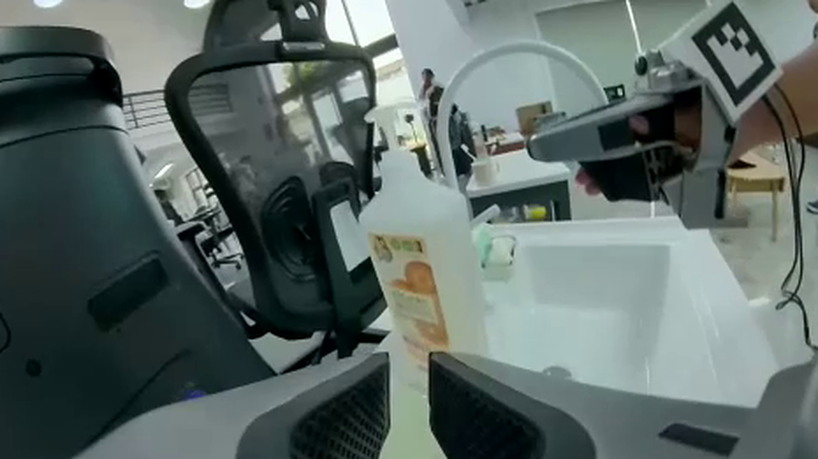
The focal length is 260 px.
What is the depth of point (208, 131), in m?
0.398
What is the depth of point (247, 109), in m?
0.444
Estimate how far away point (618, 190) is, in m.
0.185
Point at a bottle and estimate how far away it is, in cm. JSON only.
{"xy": [416, 224], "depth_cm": 21.7}
